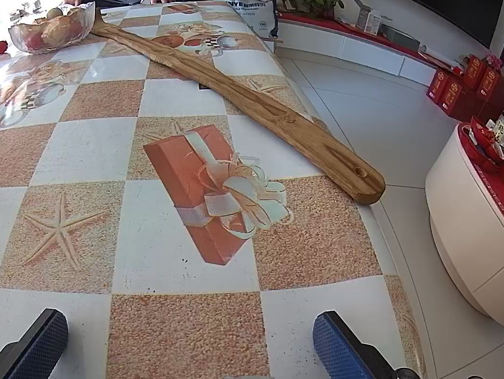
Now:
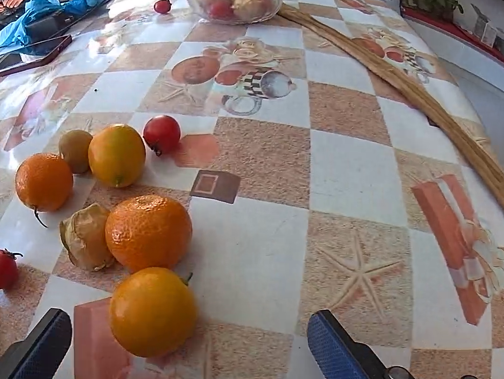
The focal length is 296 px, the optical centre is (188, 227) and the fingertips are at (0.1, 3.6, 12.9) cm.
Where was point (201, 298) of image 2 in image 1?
out of view
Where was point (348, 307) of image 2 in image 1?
[42, 259]
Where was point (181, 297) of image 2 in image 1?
out of view
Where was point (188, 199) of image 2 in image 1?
out of view
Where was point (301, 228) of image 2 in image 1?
[17, 202]
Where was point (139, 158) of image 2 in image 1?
out of view
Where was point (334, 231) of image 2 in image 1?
[43, 198]
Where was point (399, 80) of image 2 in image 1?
[175, 59]
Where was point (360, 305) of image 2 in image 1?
[53, 256]
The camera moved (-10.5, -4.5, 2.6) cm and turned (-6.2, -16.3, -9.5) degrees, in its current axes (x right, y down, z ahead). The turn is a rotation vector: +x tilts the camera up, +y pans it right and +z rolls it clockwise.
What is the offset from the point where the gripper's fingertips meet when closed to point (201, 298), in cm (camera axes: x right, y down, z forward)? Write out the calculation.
Same point in image 1: out of view, so can't triangulate
Depth by eye ≈ 13.0 cm
Right of the camera = (x - centre x) * depth / focal length = (201 - 188) * 13.0 / 296 = 0.6 cm
Down from the camera = (y - centre y) * depth / focal length = (298 - 227) * 13.0 / 296 = 3.1 cm
Offset = (right, down, depth) - fingertips = (0.6, 3.1, 13.0) - (0.1, 3.6, 12.9) = (0.5, -0.5, 0.1) cm
Would the fingertips close on that exact spot? yes
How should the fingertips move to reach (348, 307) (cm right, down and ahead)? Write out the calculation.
Same point in image 1: (42, 259)
Lens distortion: too large to triangulate
Depth by eye ≈ 11.7 cm
Right of the camera ≈ 7.3 cm
Down from the camera ≈ 3.6 cm
Offset = (right, down, depth) - fingertips = (7.3, 3.6, 11.7) - (0.1, 3.6, 12.9) = (7.2, 0.0, -1.2) cm
Would the fingertips close on that exact spot? no
